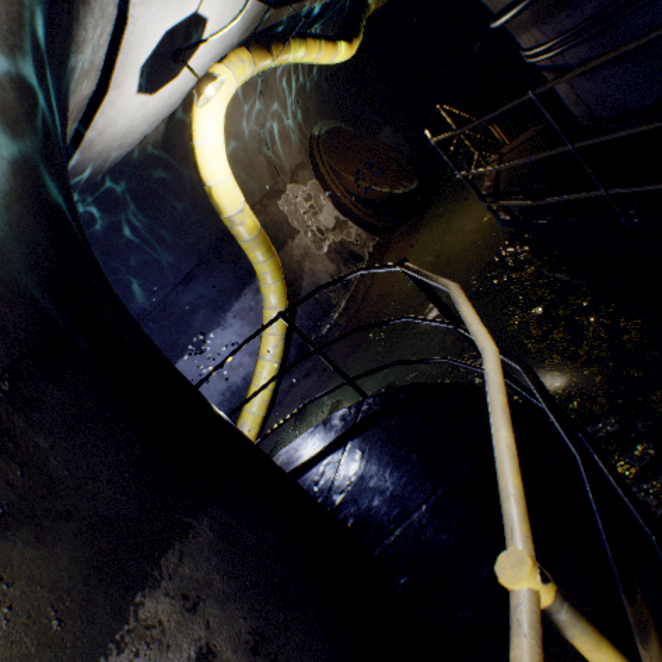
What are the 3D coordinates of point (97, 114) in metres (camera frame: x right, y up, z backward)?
(-2.22, 2.06, -4.05)

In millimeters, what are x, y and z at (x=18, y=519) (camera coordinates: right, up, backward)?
(-1025, -619, -1388)

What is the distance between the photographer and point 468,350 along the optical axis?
218 inches

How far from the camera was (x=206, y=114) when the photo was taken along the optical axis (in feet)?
17.7

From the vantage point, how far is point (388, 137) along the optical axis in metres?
13.3

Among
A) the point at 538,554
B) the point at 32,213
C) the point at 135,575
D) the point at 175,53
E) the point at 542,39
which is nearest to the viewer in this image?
the point at 135,575

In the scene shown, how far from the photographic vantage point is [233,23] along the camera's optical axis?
4092 millimetres

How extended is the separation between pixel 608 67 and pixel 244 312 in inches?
229

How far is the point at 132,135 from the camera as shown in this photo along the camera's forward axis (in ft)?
16.9

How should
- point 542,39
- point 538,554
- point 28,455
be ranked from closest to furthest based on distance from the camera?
1. point 28,455
2. point 538,554
3. point 542,39

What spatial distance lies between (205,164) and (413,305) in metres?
4.13

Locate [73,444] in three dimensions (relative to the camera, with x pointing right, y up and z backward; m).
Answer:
(-0.98, -0.43, -1.62)

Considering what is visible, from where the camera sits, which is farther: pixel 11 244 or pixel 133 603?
pixel 11 244

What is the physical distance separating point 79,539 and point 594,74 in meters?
5.64

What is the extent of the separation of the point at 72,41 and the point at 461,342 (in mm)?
5191

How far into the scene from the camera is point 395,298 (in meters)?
8.56

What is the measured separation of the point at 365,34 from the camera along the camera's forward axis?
41.0 ft

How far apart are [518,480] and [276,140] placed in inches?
354

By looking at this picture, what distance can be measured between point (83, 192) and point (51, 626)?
5205mm

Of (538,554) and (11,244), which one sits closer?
(11,244)

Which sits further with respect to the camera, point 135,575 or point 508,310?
point 508,310

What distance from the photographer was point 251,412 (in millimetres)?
7540

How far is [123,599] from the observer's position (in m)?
1.54
